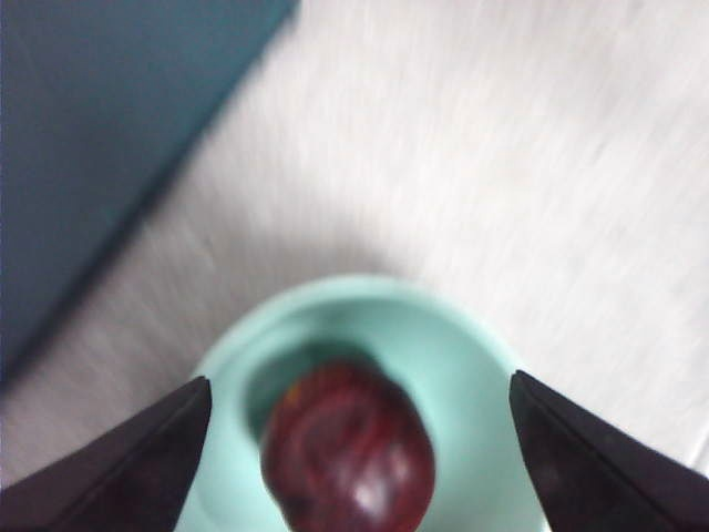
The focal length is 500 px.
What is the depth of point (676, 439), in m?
0.23
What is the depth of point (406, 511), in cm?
15.8
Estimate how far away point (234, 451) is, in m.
0.20
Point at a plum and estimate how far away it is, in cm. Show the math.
Location: (348, 451)
Edges: (261, 446), (431, 446)
Span in pixels = 431 - 261 = 170 px
True span ≈ 5.7 cm
Distance from the camera = focal length * true span / span in pixels = 500 * 5.7 / 170 = 16.8 cm
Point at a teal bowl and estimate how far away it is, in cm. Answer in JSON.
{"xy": [447, 360], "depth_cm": 19.4}
